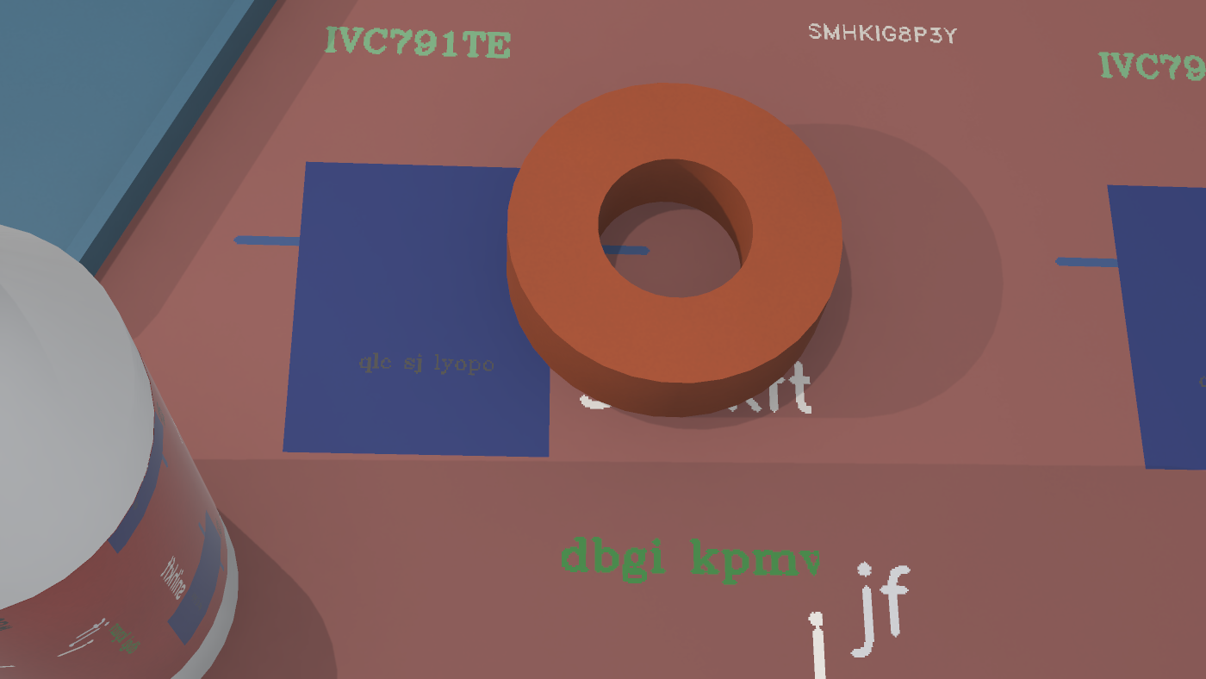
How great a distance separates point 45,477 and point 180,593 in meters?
0.068

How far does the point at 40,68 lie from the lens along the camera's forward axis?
0.369m

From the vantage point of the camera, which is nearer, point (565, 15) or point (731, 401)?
point (731, 401)

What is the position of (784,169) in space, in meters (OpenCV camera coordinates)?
(0.038, -0.036, 0.352)

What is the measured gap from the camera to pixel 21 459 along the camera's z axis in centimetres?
21.6

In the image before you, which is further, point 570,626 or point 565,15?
point 565,15

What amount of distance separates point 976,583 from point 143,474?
17.3cm

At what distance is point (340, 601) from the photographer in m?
0.329

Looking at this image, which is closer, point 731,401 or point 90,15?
point 731,401

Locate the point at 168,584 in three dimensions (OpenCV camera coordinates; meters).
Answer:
(-0.071, 0.040, 0.275)

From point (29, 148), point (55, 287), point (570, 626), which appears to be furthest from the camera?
point (29, 148)

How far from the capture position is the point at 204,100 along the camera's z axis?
36.9cm

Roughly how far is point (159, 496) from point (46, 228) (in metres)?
0.121

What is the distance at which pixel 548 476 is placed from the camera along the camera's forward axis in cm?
34.2

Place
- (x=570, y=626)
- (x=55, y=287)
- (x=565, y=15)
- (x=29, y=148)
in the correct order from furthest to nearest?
(x=565, y=15), (x=29, y=148), (x=570, y=626), (x=55, y=287)

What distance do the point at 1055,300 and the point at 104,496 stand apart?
216 millimetres

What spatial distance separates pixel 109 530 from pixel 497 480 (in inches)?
4.43

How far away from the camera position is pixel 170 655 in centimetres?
29.6

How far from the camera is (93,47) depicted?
1.220 ft

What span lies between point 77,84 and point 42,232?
37 mm

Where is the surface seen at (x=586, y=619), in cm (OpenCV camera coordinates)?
(-0.3, 5.5, 33.0)

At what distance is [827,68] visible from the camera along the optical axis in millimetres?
385

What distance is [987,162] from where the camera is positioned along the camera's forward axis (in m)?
0.377
